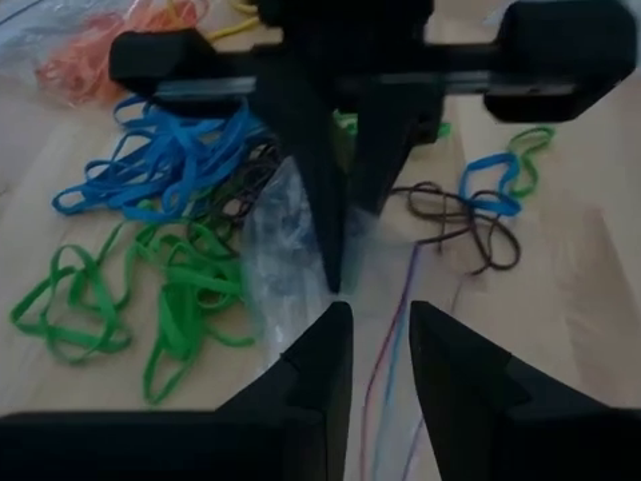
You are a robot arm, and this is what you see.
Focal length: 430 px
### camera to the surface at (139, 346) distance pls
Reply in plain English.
Along the camera's viewing axis, the surface at (139, 346) is 234 mm out.

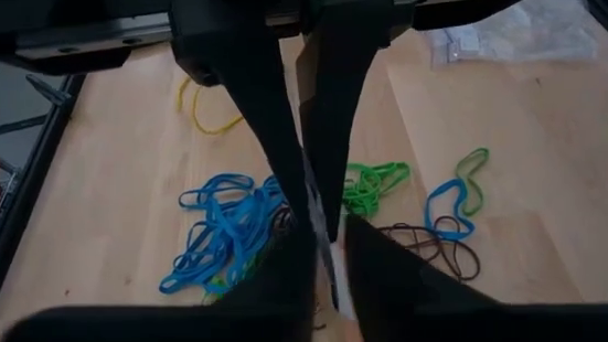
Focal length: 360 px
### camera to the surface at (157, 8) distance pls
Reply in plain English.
Along the camera's viewing axis, the surface at (157, 8) is 111 mm out.

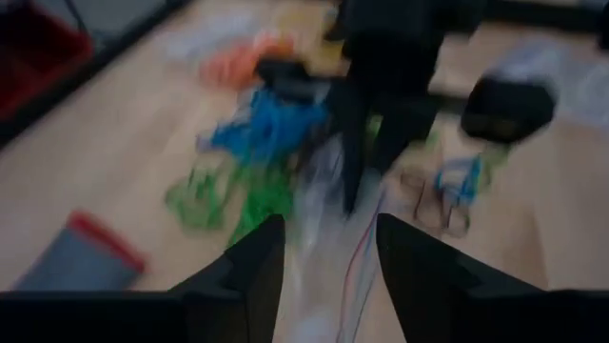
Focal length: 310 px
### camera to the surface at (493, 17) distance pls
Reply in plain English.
Along the camera's viewing axis, the surface at (493, 17) is 535 mm out.

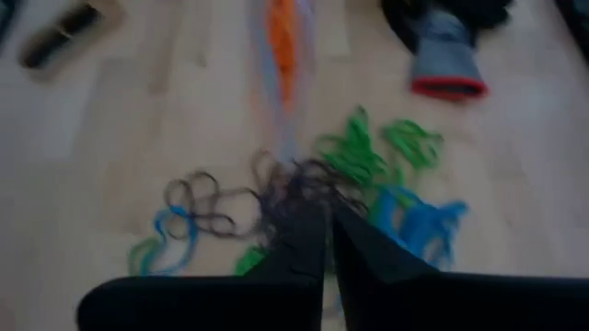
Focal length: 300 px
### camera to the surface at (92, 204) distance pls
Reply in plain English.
Along the camera's viewing axis, the surface at (92, 204) is 283 mm out.

